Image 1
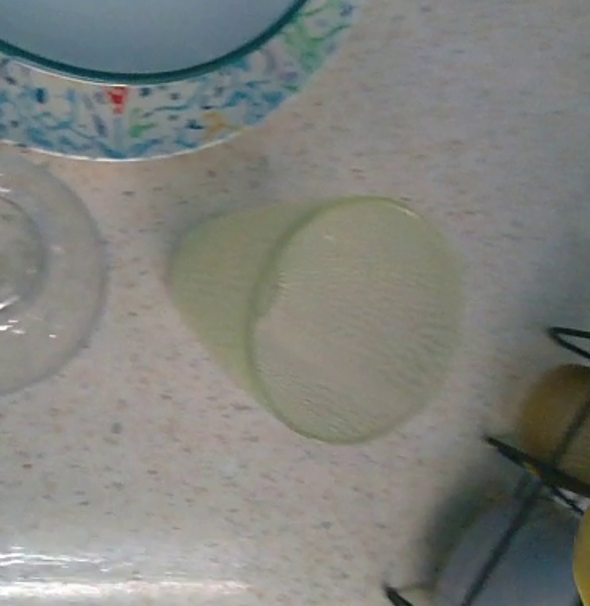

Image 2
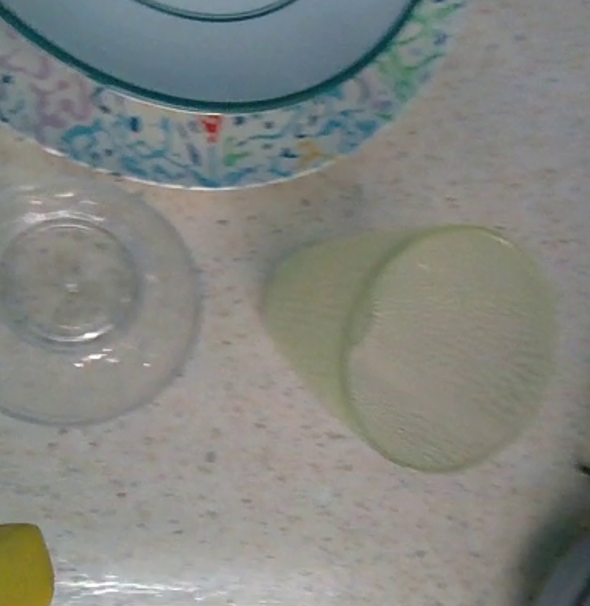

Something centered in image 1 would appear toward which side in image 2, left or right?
right
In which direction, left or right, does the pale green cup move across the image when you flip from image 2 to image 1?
left
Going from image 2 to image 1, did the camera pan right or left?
right
